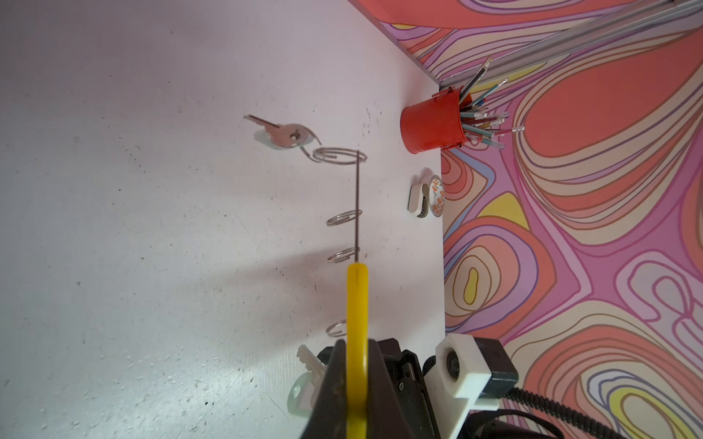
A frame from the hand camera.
How far back from the lens is the spot at pixel (342, 77) (metres)? Format: JSON
Answer: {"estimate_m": 0.376}
So how far away from us is the spot at pixel (90, 40) in this picture (metres)? Format: JSON
Answer: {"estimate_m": 0.179}
Tell me the distance from the viewpoint to the spot at pixel (386, 276). I need it in metres. Format: JSON
Answer: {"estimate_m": 0.444}
At what distance from the camera does the spot at pixel (322, 358) appear (metres)? Format: JSON
Answer: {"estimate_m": 0.265}
How far off is the spot at pixel (471, 153) from the spot at pixel (342, 77) (metres)? Format: JSON
Answer: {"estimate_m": 0.447}
Is it more than 1m from the camera to the spot at pixel (439, 131)? Format: JSON
Answer: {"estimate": false}
How much farther into the scene does the spot at pixel (471, 153) lie than the spot at pixel (544, 345) (metres)? Format: JSON
Answer: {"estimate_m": 0.114}
What is the direct line distance between the spot at pixel (544, 345) and the spot at pixel (439, 131) (metres)? Format: JSON
Answer: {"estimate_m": 0.510}
